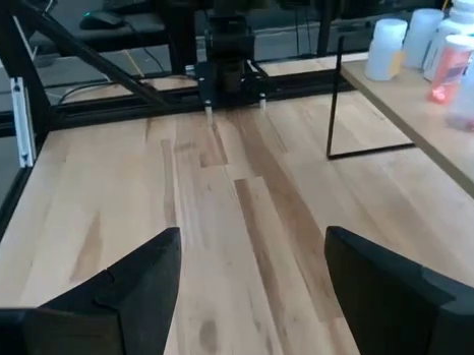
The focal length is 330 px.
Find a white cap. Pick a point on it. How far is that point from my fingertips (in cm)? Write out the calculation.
Where the fingertips would meet: at (258, 239), depth ~ 10.9 cm
White cap: at (389, 26), depth ~ 34.9 cm
Ahead = object depth - fingertip depth = 34.9 - 10.9 = 24.0 cm
Right of the fingertips ~ 16.3 cm
Down from the fingertips ~ -18.6 cm
Distance = sqrt(ahead**2 + right**2 + down**2) = sqrt(24.0**2 + 16.3**2 + (-18.6)**2) = 34.5 cm
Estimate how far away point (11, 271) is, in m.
0.379
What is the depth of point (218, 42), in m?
0.561
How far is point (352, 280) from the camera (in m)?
0.087
